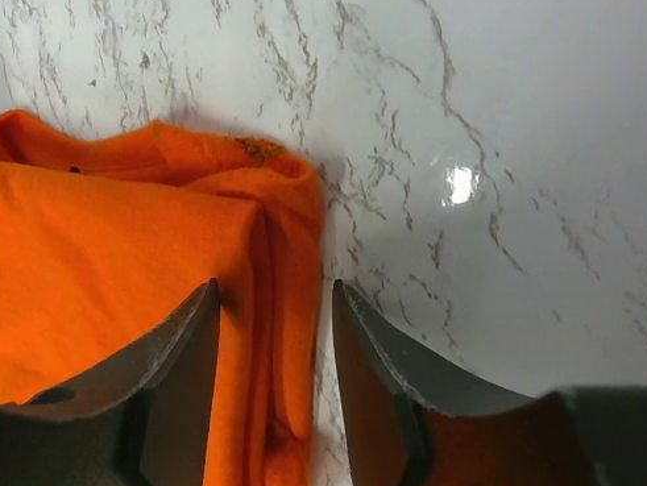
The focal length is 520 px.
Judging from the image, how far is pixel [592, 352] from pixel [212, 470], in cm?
I'd say 11.8 centimeters.

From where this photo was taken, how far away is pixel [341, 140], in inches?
Estimated at 5.6 inches.

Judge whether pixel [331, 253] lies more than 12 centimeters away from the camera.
yes

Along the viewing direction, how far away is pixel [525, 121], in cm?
It's roughly 11.5 centimeters from the lens.

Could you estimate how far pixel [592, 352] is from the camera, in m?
It's about 0.118 meters away.

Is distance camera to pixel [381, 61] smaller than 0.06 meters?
no

